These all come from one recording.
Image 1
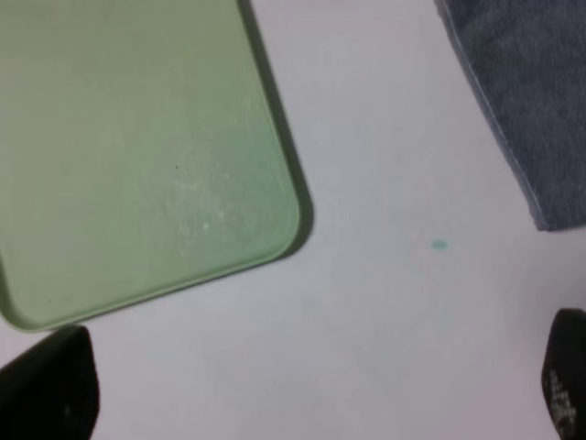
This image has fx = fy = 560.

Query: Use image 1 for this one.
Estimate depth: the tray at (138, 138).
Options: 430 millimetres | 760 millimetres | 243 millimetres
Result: 430 millimetres
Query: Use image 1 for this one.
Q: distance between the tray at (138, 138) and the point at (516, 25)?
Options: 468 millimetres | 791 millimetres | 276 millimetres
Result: 276 millimetres
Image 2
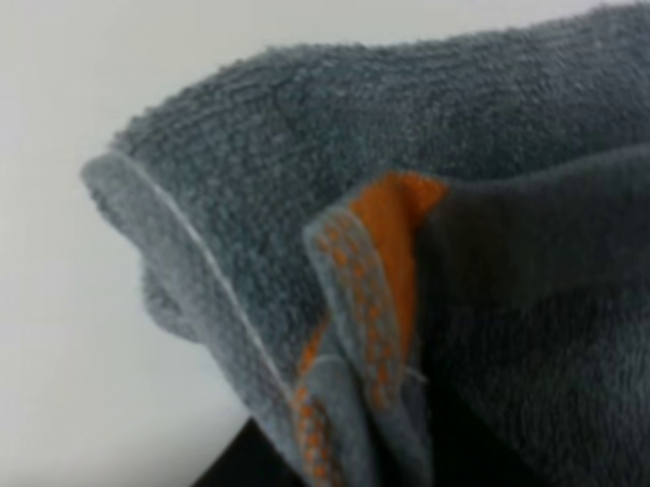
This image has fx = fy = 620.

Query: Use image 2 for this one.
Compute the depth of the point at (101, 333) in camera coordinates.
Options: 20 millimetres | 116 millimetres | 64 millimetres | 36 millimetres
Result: 116 millimetres
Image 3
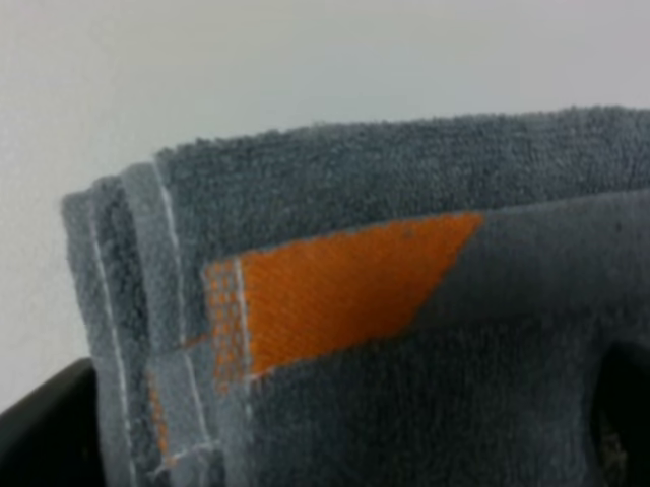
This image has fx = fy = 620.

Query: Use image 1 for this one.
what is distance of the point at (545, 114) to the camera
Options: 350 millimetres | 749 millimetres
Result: 350 millimetres
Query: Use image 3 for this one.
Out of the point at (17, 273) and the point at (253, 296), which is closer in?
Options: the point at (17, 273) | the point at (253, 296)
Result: the point at (253, 296)
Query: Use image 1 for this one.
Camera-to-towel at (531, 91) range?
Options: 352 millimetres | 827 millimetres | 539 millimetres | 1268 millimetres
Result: 352 millimetres
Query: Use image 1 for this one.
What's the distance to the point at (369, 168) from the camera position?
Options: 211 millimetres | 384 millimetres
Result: 384 millimetres
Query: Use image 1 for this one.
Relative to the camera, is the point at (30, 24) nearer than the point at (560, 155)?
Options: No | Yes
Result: No
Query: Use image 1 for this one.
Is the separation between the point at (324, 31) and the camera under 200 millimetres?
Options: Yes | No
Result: No
